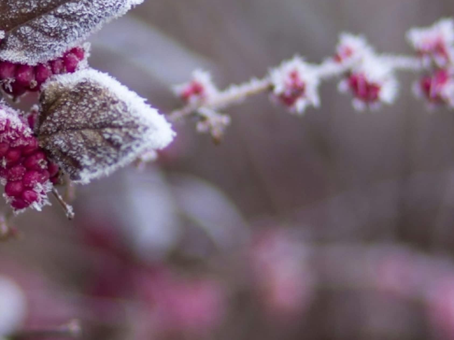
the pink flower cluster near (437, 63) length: 0.015 metres.
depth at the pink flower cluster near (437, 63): 0.190 metres.
